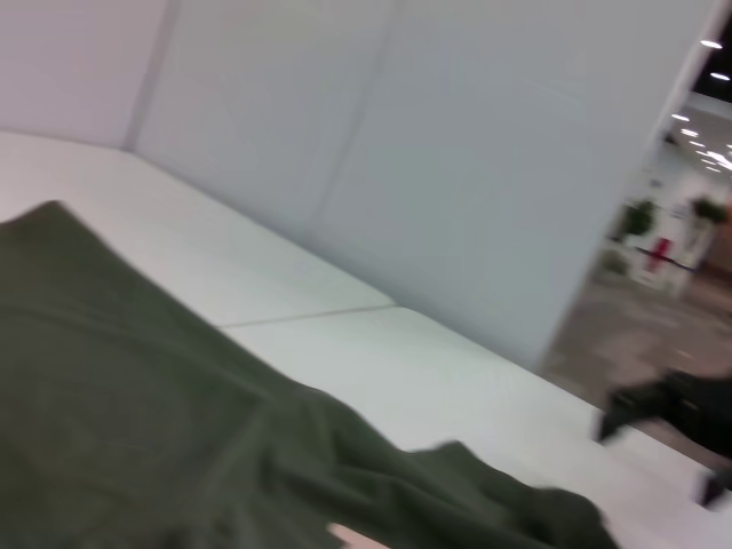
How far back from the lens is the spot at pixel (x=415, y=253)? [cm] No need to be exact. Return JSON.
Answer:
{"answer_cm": 97}
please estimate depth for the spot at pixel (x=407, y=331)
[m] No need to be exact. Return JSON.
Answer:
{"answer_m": 0.84}
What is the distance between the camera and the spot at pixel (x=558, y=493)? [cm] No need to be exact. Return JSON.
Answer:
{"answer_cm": 49}
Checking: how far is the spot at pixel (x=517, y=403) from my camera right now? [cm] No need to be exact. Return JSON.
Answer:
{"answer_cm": 74}
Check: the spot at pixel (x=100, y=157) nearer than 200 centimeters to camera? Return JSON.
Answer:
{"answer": true}
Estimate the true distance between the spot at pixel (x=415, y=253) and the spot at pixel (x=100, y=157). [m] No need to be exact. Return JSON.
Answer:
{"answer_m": 0.53}
